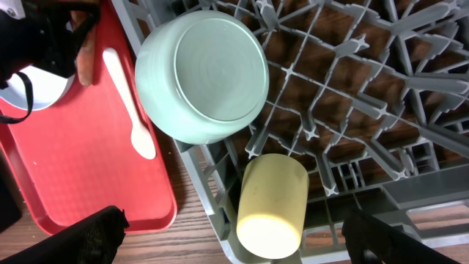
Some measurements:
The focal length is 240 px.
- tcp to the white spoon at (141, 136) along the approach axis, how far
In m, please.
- Measured along the approach axis, the fingertips are short of the white spoon by 0.221 m.
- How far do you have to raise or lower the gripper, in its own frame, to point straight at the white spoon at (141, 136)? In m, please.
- In the tool frame, the vertical correction needed to align with the white spoon at (141, 136) is 0.071 m down.
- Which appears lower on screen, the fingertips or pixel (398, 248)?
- In the image, pixel (398, 248) appears lower than the fingertips.
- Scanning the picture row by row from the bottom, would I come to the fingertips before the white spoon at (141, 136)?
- Yes.
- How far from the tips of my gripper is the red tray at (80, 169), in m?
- The red tray lies roughly 0.381 m from the fingertips.
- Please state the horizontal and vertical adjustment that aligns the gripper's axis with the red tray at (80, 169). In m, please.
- The sideways and vertical offset from the gripper's axis to the red tray at (80, 169) is 0.248 m to the left and 0.145 m down.
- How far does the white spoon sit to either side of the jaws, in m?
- The left/right displacement of the white spoon relative to the tool tip is 0.127 m to the left.
